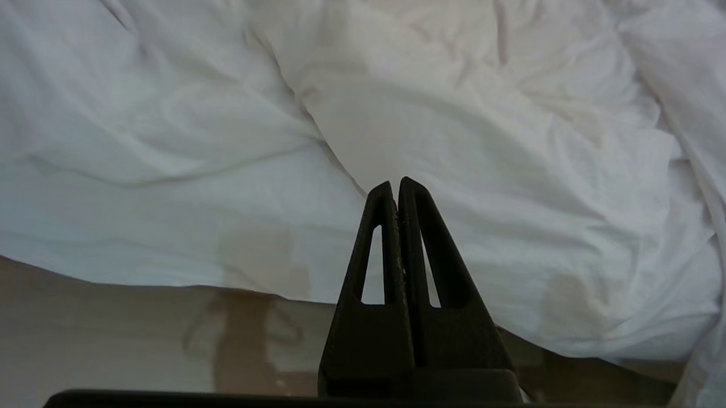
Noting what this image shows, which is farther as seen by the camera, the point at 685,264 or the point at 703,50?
the point at 703,50

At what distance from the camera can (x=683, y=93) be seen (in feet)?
2.11

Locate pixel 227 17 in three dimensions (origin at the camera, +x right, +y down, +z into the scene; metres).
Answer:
(-0.168, -0.236, 0.453)

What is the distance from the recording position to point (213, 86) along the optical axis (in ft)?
1.41

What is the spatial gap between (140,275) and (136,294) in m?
0.34

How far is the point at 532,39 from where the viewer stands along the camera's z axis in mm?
752

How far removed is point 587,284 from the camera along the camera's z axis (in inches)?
18.89

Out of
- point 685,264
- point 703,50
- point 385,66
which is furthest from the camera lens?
point 703,50

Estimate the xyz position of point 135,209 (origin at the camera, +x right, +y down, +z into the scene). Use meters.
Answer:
(-0.326, 0.001, 0.523)

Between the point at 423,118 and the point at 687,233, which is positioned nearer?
the point at 423,118

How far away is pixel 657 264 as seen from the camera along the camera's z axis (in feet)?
1.74

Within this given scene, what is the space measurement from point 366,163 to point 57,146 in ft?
1.05

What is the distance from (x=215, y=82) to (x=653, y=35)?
2.866 feet

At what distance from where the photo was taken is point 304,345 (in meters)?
0.93

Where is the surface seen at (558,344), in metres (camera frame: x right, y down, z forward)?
(0.269, 0.188, 0.511)

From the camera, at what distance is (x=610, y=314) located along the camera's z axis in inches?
19.59

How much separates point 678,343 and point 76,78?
33.74 inches

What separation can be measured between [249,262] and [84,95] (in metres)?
0.32

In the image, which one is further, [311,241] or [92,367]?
[92,367]

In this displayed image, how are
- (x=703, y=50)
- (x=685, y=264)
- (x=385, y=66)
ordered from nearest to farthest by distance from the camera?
(x=385, y=66) → (x=685, y=264) → (x=703, y=50)

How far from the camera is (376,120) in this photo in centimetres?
42.1

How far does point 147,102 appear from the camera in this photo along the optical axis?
0.41 m

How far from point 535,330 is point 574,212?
171 millimetres
